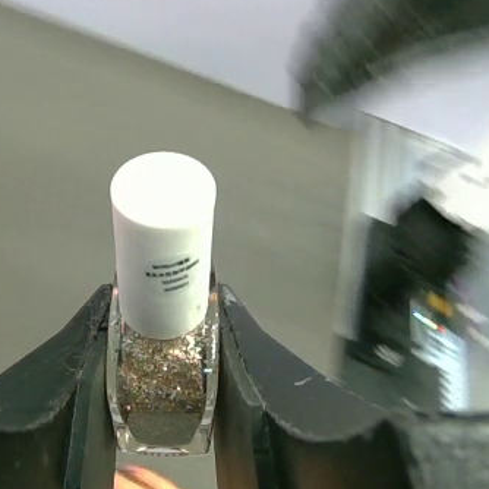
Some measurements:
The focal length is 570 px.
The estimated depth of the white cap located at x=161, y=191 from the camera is 8.2 cm.
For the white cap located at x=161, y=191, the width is 1.4 cm.
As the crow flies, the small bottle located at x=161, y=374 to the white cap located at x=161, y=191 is 3.6 cm.
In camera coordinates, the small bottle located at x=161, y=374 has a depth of 10.0 cm.
